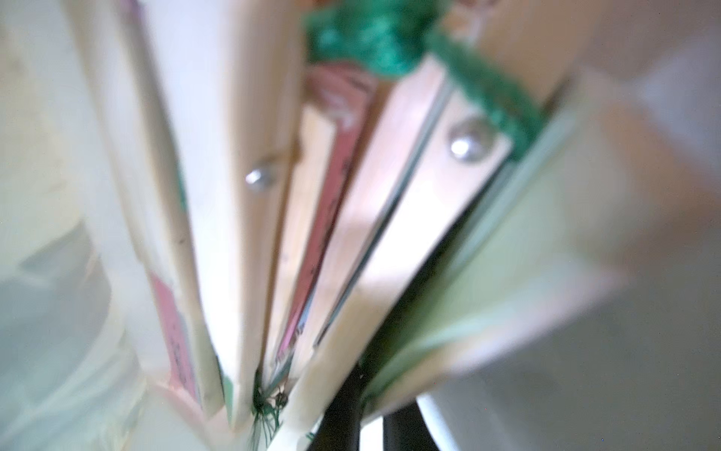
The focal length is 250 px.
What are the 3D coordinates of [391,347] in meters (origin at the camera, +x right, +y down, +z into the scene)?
(0.009, 0.035, 0.076)

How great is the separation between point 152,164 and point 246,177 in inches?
0.99

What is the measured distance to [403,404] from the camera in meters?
0.068

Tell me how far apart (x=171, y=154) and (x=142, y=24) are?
0.075ft

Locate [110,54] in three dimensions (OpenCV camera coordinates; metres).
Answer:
(-0.051, -0.031, 0.051)

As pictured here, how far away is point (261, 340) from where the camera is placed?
0.086 metres

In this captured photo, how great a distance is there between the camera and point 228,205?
56 mm

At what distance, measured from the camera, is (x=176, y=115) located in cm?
5.2

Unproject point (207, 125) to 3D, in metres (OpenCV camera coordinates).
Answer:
(-0.030, -0.018, 0.050)

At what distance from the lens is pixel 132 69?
50mm

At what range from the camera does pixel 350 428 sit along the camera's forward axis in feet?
0.213

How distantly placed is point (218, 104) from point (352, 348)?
6.4cm

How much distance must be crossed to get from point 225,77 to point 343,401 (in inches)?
3.07

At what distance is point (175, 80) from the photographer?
0.048m

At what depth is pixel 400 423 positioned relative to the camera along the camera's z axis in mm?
63

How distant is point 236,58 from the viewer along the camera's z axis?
44 mm
